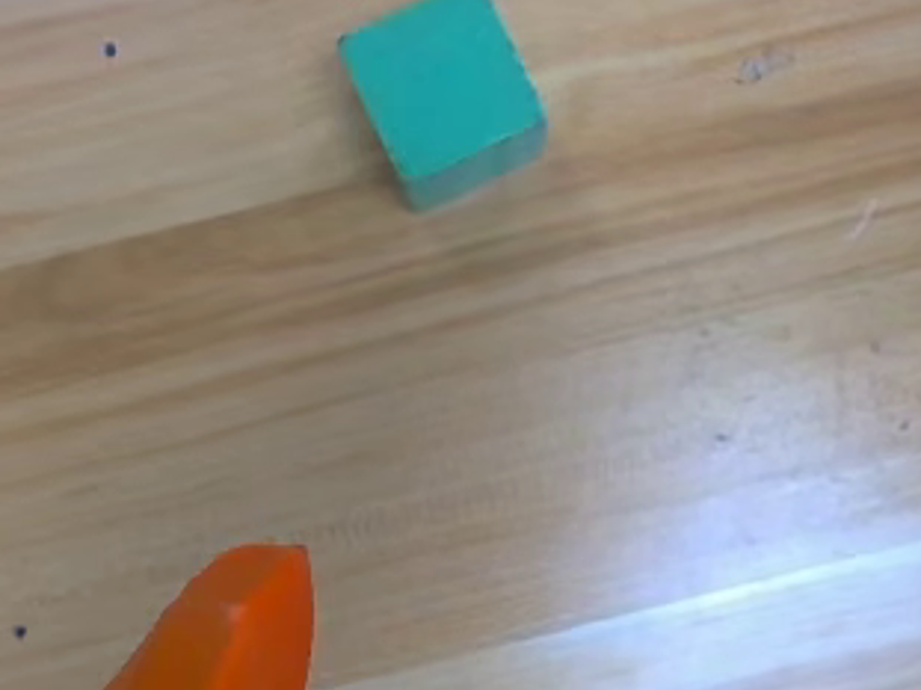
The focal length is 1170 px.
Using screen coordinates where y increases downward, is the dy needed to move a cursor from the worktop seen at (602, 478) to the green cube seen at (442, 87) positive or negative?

negative

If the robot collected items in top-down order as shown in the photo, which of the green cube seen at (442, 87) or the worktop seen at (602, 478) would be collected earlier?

the green cube

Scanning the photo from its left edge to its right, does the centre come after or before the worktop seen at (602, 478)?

before

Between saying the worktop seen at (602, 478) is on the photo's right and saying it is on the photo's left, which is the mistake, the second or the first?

the second

